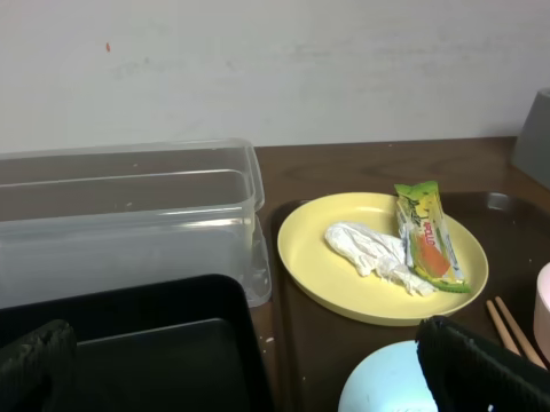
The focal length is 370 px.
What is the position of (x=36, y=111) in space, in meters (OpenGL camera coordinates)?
(-0.376, 0.149, -0.553)

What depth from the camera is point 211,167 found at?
387 millimetres

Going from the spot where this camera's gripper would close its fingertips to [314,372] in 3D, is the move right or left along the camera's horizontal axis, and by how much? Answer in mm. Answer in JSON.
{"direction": "right", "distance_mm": 36}

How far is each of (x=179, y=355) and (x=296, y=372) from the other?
87 millimetres

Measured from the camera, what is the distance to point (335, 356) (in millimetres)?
276

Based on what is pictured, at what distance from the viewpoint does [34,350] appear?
74 mm

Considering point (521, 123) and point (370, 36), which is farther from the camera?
point (521, 123)

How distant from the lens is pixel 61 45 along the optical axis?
508 mm

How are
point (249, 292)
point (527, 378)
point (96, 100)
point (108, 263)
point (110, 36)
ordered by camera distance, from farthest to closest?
point (96, 100) > point (110, 36) > point (108, 263) > point (249, 292) > point (527, 378)

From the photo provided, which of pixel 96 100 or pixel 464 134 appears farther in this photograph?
pixel 464 134

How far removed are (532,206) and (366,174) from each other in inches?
7.47

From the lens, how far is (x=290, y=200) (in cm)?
46.6

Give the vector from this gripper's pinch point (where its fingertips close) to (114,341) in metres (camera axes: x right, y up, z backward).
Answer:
(-0.118, -0.073, -0.187)

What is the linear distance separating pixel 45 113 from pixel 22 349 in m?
0.603

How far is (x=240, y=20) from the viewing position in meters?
0.515

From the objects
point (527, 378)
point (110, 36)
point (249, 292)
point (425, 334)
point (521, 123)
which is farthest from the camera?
point (521, 123)

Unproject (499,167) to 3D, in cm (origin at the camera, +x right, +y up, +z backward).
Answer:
(30.9, 5.3, -54.0)

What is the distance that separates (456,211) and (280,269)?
0.229 m

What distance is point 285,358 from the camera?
27.4 centimetres

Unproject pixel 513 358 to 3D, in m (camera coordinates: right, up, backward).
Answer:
(0.045, -0.029, -0.073)

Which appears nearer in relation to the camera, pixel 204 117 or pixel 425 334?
pixel 425 334

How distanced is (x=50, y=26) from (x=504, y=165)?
66.7cm

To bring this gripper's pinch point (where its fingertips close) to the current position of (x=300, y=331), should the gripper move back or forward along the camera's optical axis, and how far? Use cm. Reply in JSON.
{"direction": "forward", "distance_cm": 20.1}

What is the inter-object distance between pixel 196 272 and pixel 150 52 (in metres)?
0.352

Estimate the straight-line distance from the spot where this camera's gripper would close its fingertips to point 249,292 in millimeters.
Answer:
239

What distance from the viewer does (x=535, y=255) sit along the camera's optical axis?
0.375m

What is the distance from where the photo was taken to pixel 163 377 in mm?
258
